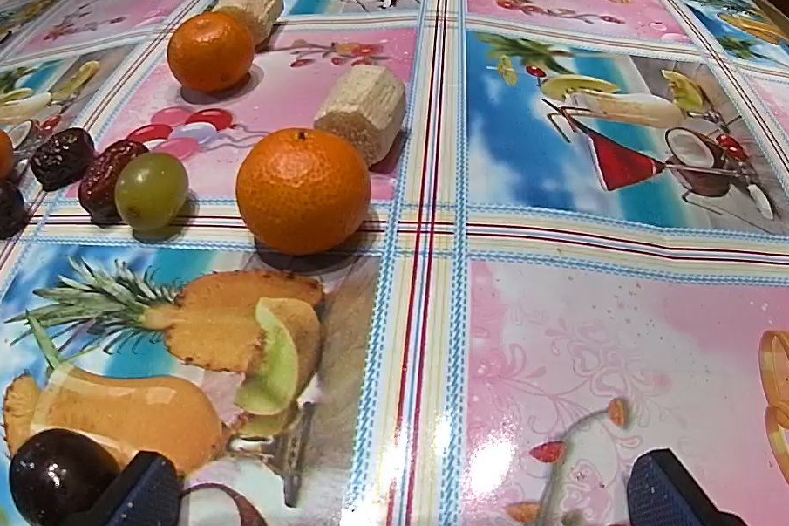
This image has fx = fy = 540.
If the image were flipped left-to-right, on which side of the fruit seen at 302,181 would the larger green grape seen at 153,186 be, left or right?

Right

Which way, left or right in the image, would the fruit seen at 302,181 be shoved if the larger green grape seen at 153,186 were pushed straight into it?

Right

